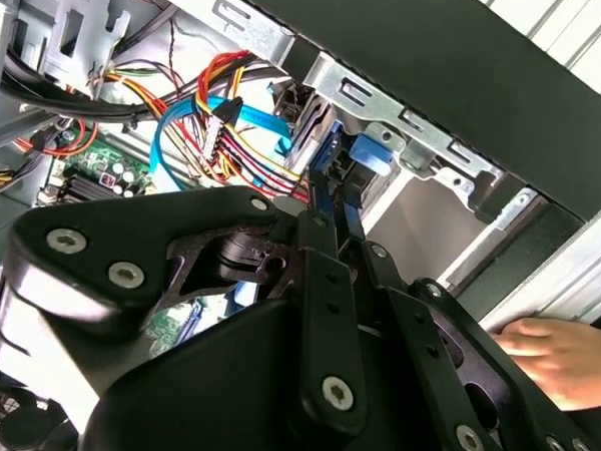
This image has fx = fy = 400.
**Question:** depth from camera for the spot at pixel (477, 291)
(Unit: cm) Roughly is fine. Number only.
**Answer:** 17

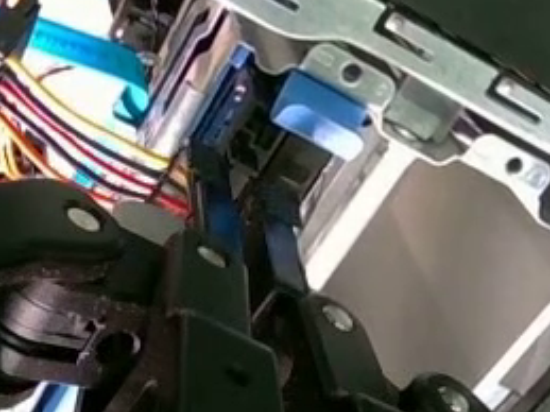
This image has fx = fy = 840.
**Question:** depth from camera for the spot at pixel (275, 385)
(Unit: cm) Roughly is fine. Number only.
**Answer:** 9

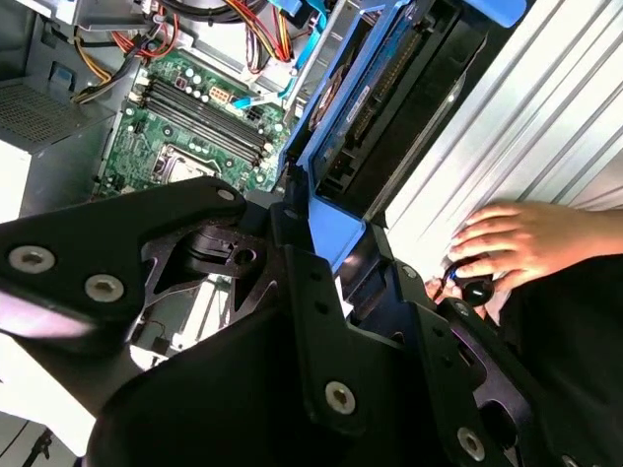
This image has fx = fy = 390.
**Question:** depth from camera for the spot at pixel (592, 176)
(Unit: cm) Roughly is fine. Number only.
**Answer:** 47

